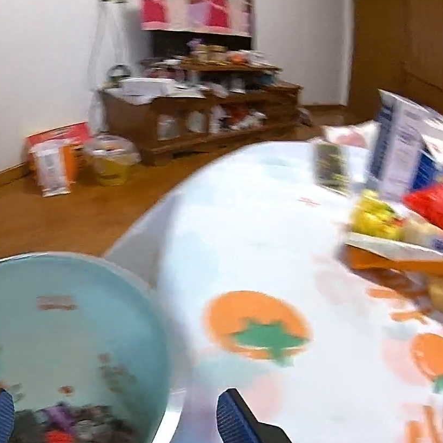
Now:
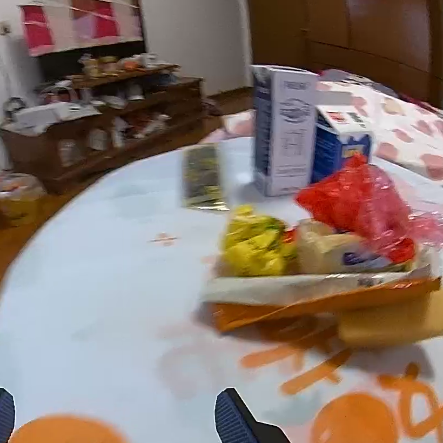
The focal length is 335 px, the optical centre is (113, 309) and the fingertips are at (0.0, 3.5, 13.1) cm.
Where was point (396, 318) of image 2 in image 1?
out of view
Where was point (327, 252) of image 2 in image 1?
[426, 234]
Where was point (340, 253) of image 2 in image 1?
[432, 238]
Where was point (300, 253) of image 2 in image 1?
[406, 232]
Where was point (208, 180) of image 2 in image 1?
[335, 169]
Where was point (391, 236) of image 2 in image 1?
out of view
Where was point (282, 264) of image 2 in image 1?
[395, 235]
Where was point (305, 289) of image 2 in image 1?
[410, 253]
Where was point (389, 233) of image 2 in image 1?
out of view
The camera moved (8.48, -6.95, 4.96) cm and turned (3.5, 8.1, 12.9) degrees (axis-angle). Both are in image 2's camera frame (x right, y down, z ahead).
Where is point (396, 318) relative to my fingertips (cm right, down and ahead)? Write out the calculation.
Same point in image 1: out of view, so can't triangulate
Depth: about 13.9 cm
Right of the camera: about 16.0 cm
Down from the camera: about 0.6 cm
From the fingertips = (right, down, depth) - fingertips = (16.0, 0.6, 13.9) - (0.0, 3.5, 13.1) = (16.0, -2.9, 0.8) cm
If I closed now, would that point be between the fingertips? no
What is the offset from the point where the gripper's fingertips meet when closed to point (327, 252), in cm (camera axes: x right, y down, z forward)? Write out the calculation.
Same point in image 1: (426, 234)
Lens distortion: too large to triangulate
Depth: about 16.9 cm
Right of the camera: about 12.8 cm
Down from the camera: about -3.4 cm
From the fingertips = (right, down, depth) - fingertips = (12.8, -3.4, 16.9) - (0.0, 3.5, 13.1) = (12.8, -6.9, 3.8) cm
If I closed now, would that point be between the fingertips? no
